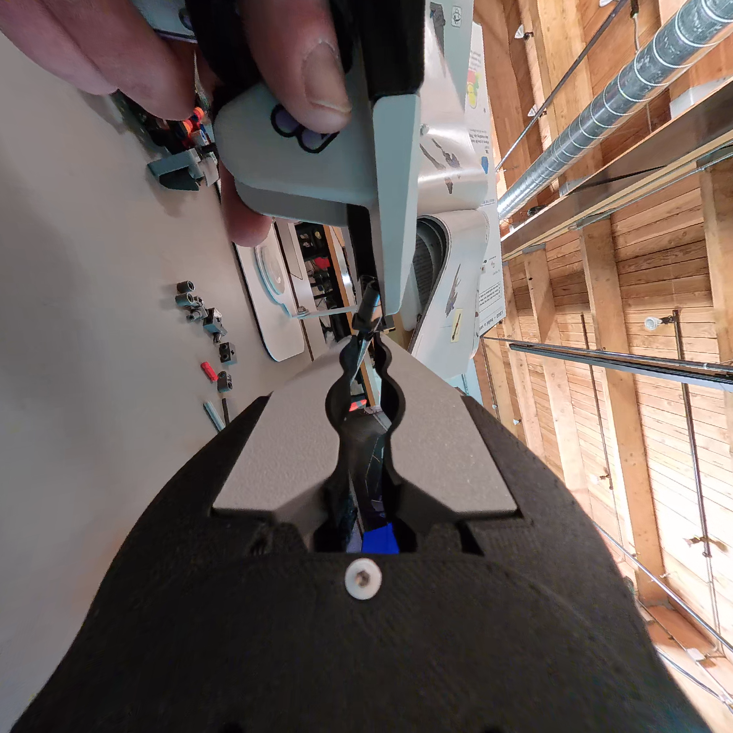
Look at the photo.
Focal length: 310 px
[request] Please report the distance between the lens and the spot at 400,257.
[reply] around 4.2 in
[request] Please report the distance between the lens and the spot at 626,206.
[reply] around 115.7 in
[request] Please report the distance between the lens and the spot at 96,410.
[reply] around 5.2 in
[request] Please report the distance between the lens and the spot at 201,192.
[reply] around 10.9 in
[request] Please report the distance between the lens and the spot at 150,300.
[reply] around 7.1 in
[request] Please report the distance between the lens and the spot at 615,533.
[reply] around 169.7 in
